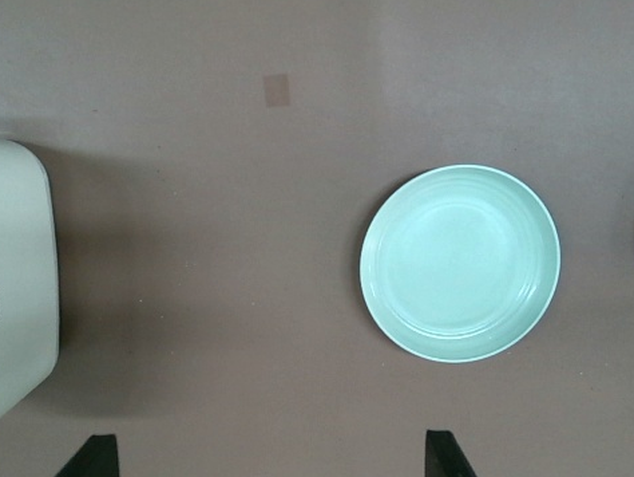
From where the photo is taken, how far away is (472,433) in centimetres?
56.3

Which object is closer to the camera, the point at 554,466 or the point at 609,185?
the point at 609,185

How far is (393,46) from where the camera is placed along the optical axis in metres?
0.50

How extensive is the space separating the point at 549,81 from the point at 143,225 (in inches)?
16.66

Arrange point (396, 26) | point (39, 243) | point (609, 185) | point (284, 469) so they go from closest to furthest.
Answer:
point (39, 243) < point (396, 26) < point (609, 185) < point (284, 469)

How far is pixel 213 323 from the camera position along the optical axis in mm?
533

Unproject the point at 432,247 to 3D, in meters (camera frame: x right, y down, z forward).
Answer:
(0.116, 0.009, 0.522)

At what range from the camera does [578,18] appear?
1.644 feet

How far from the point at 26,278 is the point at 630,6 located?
0.61m

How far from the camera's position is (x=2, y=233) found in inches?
15.84

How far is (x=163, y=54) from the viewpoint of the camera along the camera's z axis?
1.608 ft

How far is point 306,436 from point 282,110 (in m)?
0.34

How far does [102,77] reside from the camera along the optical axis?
0.49m

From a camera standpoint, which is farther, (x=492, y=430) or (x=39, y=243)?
(x=492, y=430)

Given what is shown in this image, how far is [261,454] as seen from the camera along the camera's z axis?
1.830ft

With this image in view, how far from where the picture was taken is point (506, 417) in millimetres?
562

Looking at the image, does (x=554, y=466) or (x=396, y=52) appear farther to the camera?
(x=554, y=466)

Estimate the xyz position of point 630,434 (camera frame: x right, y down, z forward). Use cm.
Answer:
(34.7, 21.7, 57.1)

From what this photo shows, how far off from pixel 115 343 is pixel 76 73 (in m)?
0.27

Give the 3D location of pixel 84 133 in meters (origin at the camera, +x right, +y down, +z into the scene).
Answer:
(-0.225, -0.102, 0.498)

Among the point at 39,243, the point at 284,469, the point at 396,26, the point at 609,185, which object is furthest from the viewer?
the point at 284,469

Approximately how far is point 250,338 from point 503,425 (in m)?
0.29

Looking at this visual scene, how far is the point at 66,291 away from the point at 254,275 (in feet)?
0.64
